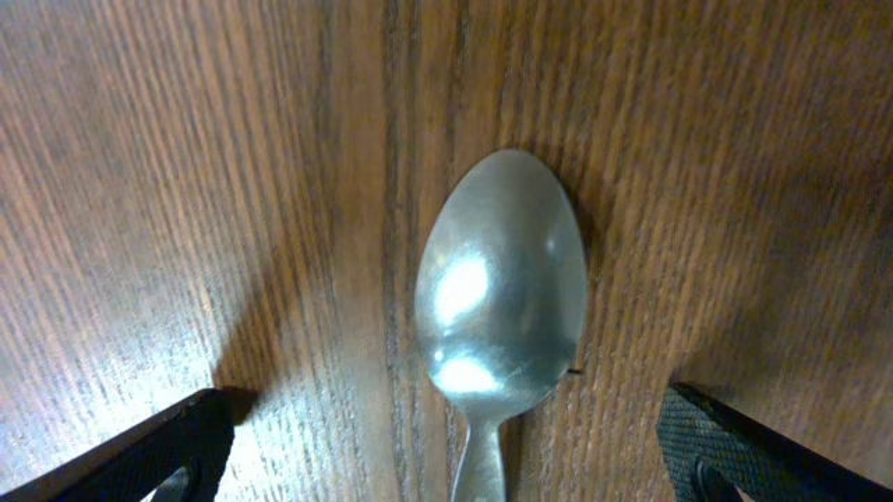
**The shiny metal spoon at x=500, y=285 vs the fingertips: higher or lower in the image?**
Higher.

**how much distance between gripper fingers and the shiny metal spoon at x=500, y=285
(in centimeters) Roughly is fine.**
Roughly 4 centimeters.

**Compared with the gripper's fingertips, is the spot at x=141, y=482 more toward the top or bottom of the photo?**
Bottom.

